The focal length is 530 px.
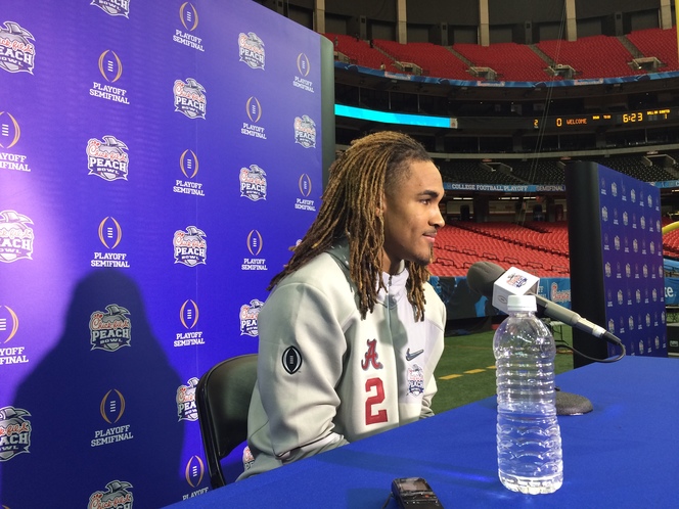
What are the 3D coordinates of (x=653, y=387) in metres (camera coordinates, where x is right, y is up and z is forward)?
(0.90, -0.38, 1.51)

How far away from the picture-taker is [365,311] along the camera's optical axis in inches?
51.0

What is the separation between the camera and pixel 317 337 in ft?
3.92

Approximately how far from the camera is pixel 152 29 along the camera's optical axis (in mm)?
2682

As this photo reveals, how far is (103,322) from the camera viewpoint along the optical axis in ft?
7.68

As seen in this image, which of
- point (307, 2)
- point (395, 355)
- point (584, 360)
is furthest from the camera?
point (307, 2)

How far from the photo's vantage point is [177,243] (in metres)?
2.71

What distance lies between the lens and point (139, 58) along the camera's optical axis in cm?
260

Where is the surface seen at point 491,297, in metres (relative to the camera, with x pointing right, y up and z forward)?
(0.35, -0.10, 1.22)

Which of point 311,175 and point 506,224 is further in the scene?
point 506,224

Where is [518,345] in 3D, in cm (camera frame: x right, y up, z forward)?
(37, -19, 109)

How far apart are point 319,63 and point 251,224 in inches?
55.8

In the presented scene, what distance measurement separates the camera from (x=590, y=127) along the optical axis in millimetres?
22328

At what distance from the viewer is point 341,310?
1.25 m

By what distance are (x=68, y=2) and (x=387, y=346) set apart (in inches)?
84.0

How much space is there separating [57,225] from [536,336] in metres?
1.99

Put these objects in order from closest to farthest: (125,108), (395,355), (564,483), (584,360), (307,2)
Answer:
1. (564,483)
2. (395,355)
3. (125,108)
4. (584,360)
5. (307,2)

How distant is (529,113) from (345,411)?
24.6 metres

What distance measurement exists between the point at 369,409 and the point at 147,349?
5.16 feet

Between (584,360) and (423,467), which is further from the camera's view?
(584,360)

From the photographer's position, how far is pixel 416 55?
22531mm

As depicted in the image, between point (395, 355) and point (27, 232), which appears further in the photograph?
point (27, 232)

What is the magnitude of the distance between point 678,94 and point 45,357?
2662cm
